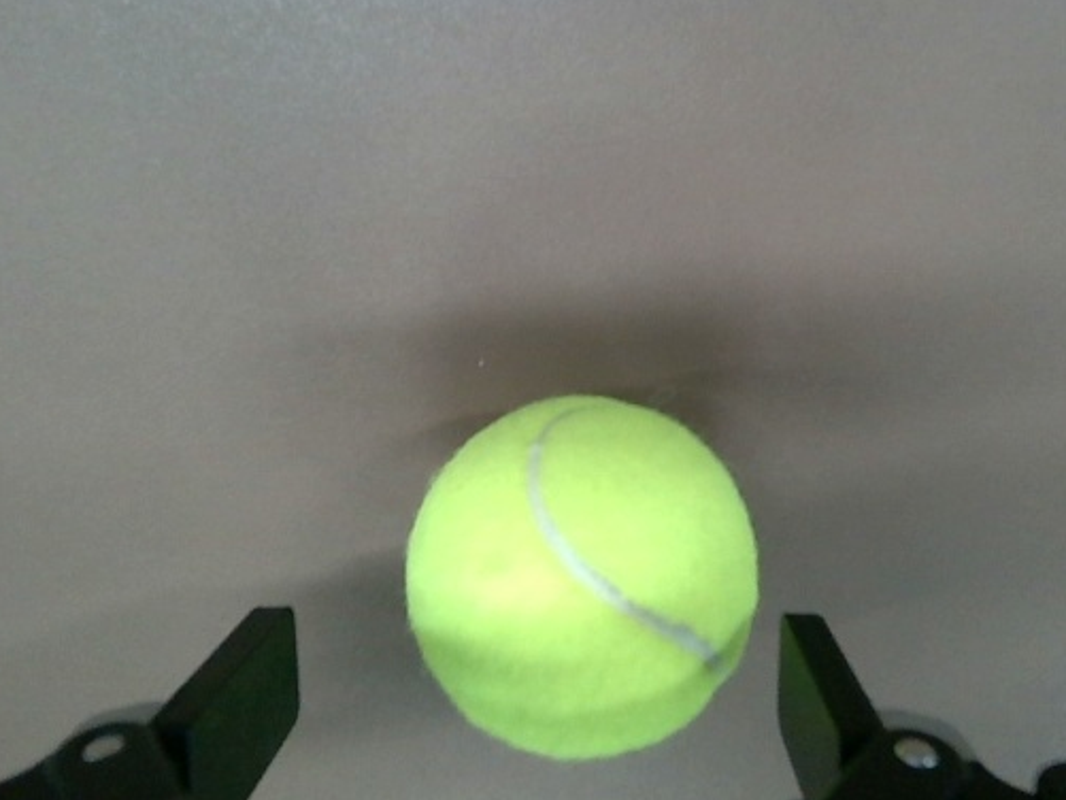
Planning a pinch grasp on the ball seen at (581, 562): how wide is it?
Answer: 0.054 m
